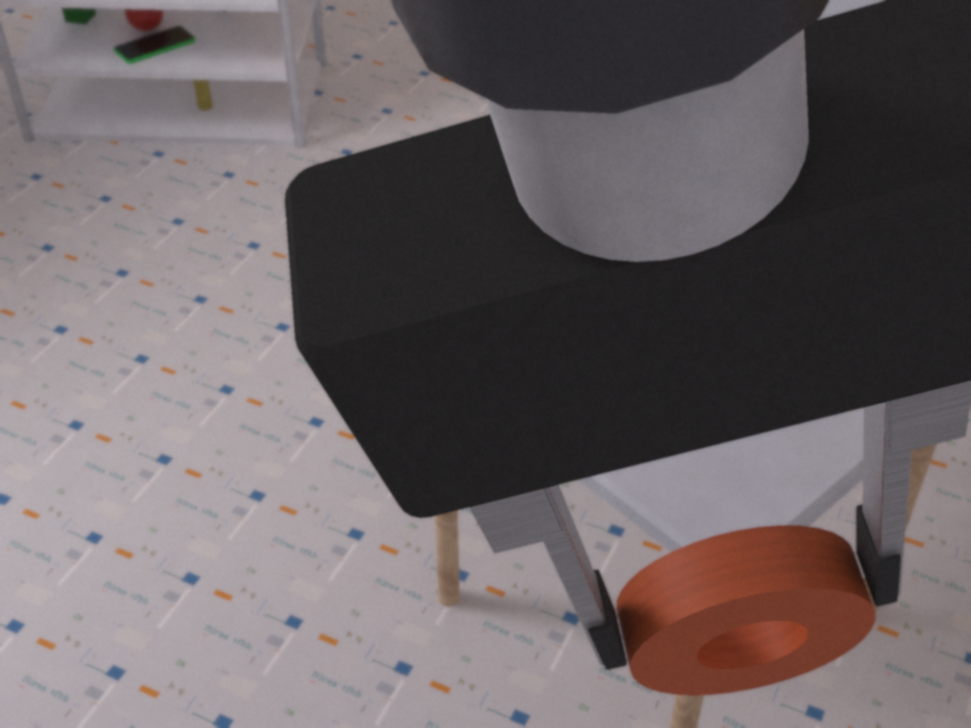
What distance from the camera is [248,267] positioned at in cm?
214.0

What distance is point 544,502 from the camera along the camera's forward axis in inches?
10.75

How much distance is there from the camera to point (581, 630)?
1.61 m

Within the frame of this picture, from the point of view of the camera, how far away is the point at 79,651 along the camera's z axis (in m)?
1.58

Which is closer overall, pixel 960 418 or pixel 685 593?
pixel 960 418

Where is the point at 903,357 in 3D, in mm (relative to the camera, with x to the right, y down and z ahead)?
(74, -1, 223)

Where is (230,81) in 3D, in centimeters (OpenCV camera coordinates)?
(-51.7, -57.3, 255.4)

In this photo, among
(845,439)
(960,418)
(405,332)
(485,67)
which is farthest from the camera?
(845,439)

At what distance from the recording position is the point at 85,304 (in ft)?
6.79

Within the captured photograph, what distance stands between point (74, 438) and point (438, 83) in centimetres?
111.6

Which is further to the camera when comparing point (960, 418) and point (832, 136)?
point (960, 418)

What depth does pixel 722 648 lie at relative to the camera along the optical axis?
1.220 feet

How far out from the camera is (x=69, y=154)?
2.39m

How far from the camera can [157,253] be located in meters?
2.17

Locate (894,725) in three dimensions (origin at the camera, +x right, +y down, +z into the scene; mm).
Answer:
(490, 434, 1507)

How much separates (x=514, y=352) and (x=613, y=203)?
3.5cm

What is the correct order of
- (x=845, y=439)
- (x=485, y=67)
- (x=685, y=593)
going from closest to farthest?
(x=485, y=67) < (x=685, y=593) < (x=845, y=439)

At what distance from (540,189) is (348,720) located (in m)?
1.41

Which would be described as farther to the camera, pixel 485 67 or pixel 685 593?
pixel 685 593

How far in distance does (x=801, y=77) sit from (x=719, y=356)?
2.09 inches

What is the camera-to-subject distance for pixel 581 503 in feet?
5.77

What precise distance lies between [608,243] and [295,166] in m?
2.23
